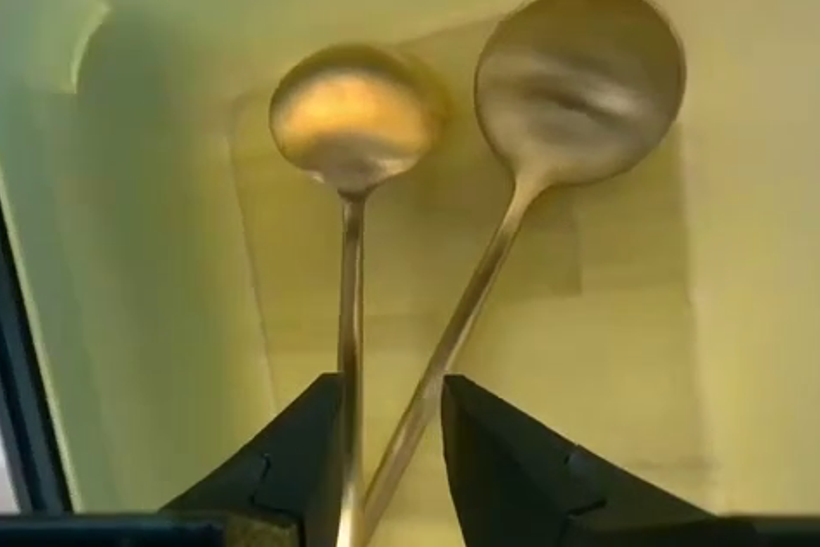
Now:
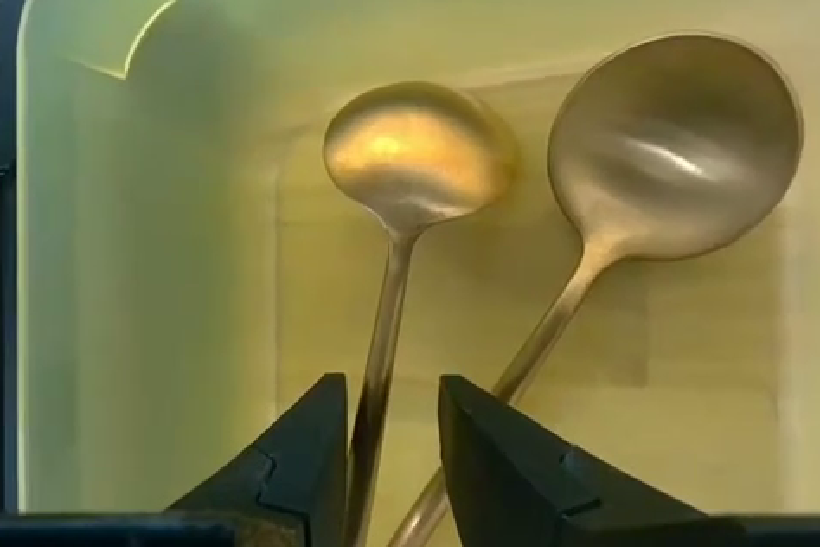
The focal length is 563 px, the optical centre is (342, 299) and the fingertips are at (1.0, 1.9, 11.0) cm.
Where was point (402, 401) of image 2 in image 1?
[374, 335]
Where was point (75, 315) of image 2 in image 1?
[76, 316]
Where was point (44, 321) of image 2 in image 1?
[51, 327]
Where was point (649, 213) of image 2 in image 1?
[568, 146]
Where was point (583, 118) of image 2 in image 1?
[500, 68]
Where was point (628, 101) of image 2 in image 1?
[538, 49]
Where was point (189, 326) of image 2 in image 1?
[176, 301]
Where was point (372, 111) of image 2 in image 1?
[309, 82]
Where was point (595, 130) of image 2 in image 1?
[512, 77]
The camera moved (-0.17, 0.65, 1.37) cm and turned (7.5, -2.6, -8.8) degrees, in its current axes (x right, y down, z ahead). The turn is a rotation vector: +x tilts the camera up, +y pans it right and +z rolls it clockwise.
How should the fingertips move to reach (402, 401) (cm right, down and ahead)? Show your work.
Same point in image 1: (374, 335)
Lens distortion: small, but the point shifts too little to triangulate reliably
Depth by eye ~ 13.0 cm
Right of the camera = (x - centre x) * depth / focal length = (402 - 342) * 13.0 / 563 = 1.4 cm
Down from the camera = (y - centre y) * depth / focal length = (401 - 299) * 13.0 / 563 = 2.4 cm
Offset = (right, down, depth) - fingertips = (1.4, 2.4, 13.0) - (1.0, 1.9, 11.0) = (0.4, 0.5, 2.0) cm
Would closing now pinch that exact spot? no
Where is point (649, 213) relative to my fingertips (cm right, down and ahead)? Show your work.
Same point in image 1: (568, 146)
Lens distortion: small
Corrected for the turn = (568, 146) rotated by (-7.5, 2.6, 8.8) degrees = (608, 258)
Disparity in y = 258 - 213 = 45 px
Pixels from centre = 258 - 299 = -41 px
Depth = (focal length * move down - pixels from centre * move ahead) / disparity = (563 * 0.65 - (-41) * 1.37) / 45 = (365.95 - (-56.17)) / 45 = 422.12 / 45 = 9.4 cm
Right of the camera = (x - centre x) * depth / focal length = (649 - 342) * 9.4 / 563 = 5.1 cm
Down from the camera = (y - centre y) * depth / focal length = (213 - 299) * 9.4 / 563 = -1.4 cm
Offset = (right, down, depth) - fingertips = (5.1, -1.4, 9.4) - (1.0, 1.9, 11.0) = (4.1, -3.3, -1.6) cm
Would closing now pinch that exact spot? no
